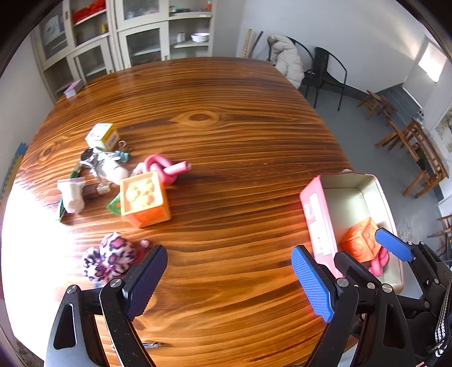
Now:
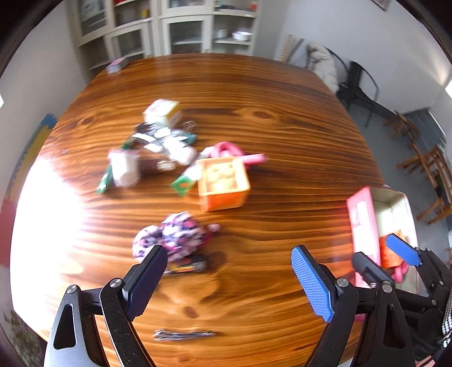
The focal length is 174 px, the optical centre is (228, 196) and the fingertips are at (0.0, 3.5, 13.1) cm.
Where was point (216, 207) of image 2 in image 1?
[145, 223]
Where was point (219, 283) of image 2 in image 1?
[156, 297]
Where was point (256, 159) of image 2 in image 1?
[180, 169]
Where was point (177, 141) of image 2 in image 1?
[112, 162]
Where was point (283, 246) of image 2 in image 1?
[220, 255]
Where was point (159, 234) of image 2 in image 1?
[96, 255]
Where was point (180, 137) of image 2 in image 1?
[115, 157]
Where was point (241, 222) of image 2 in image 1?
[172, 235]
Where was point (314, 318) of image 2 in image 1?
[266, 329]
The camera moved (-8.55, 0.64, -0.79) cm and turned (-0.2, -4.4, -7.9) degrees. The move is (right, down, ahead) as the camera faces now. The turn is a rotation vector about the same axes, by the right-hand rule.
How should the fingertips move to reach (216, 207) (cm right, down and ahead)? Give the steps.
In image 1: (145, 223)
Lens distortion: too large to triangulate
Estimated depth ≈ 23.2 cm
Right of the camera = (x − centre x) × depth ÷ focal length = (216 − 228) × 23.2 ÷ 174 = -1.6 cm
Down from the camera = (y − centre y) × depth ÷ focal length = (207 − 196) × 23.2 ÷ 174 = 1.5 cm
From the fingertips = (right, down, depth) − fingertips = (-1.6, 1.5, 23.2) − (0.0, 3.5, 13.1) = (-1.6, -2.0, 10.1) cm
Is that point where the fingertips would close? no
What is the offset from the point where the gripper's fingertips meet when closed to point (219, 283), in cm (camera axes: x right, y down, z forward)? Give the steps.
In image 1: (156, 297)
Lens distortion: too large to triangulate
Estimated depth ≈ 20.6 cm
Right of the camera ≈ -1.2 cm
Down from the camera ≈ 11.3 cm
From the fingertips = (right, down, depth) − fingertips = (-1.2, 11.3, 20.6) − (0.0, 3.5, 13.1) = (-1.2, 7.8, 7.5) cm
Is that point where the fingertips would close? no
